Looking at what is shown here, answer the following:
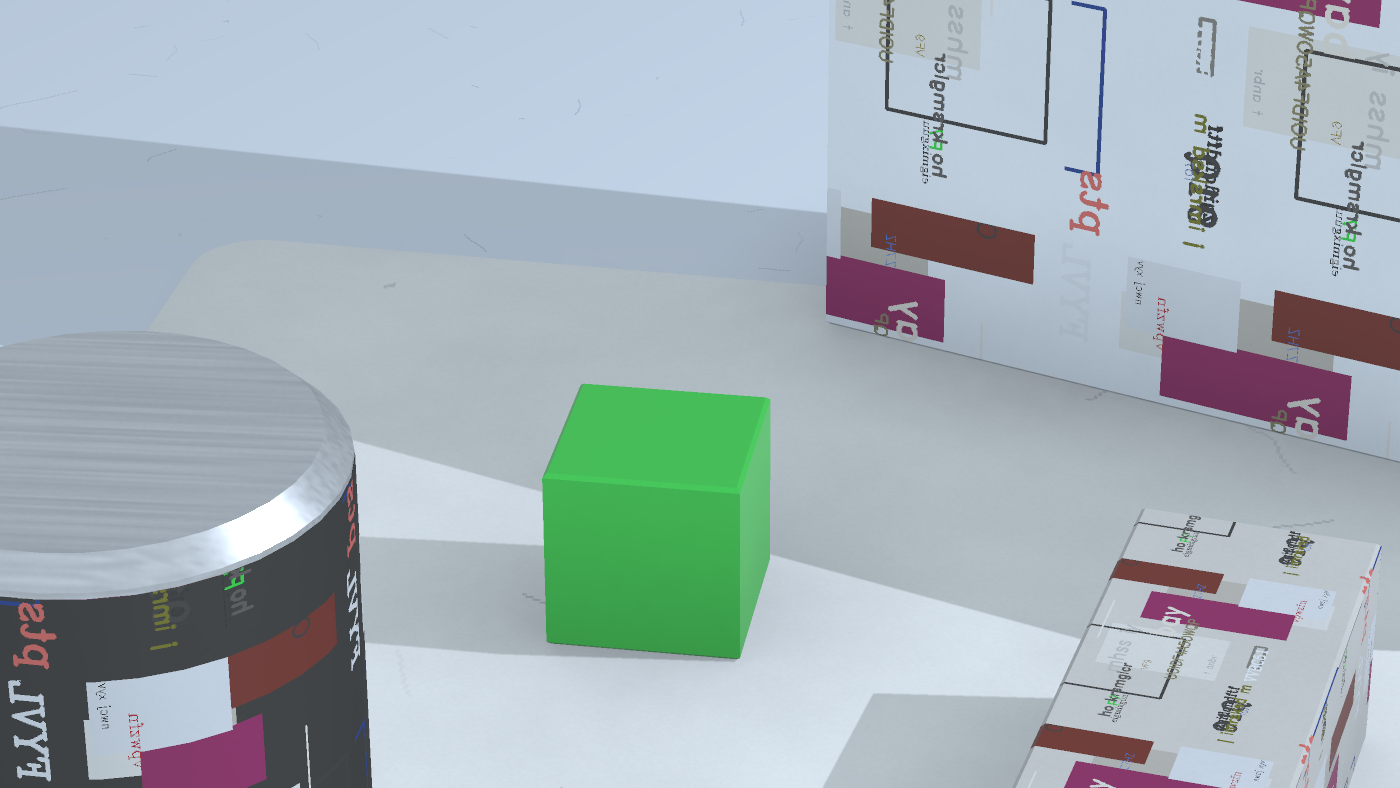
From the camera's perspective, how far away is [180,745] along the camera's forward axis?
0.575 m

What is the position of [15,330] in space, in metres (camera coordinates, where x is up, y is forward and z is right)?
(0.013, 0.860, -0.143)

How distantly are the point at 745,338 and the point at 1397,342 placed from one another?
0.139 meters

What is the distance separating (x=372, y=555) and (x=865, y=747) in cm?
11.2

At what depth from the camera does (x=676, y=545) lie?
73.4cm

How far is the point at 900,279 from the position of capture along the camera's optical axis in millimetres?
845

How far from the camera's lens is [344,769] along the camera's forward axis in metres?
0.602

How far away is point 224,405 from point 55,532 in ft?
0.136

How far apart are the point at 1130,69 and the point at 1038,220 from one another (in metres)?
0.041

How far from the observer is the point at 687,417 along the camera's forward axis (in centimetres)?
75.0

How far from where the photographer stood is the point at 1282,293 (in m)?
0.802

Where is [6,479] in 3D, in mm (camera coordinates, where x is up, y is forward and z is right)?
(-12, 580, -98)

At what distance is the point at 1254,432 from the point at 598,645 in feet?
0.498

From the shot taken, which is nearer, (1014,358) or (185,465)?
(185,465)

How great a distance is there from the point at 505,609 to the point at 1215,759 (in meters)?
0.166

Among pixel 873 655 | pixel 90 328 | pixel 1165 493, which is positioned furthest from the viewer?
pixel 90 328

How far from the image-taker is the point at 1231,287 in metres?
0.807

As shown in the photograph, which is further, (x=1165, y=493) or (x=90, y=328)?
(x=90, y=328)

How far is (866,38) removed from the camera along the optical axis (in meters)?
0.825

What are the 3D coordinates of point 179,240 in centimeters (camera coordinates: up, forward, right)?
(3.3, 89.7, -11.3)

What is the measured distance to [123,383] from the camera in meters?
0.605

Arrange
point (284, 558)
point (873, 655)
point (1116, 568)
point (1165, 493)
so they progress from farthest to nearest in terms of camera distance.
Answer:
point (1165, 493), point (873, 655), point (1116, 568), point (284, 558)

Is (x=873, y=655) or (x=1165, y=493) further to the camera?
(x=1165, y=493)
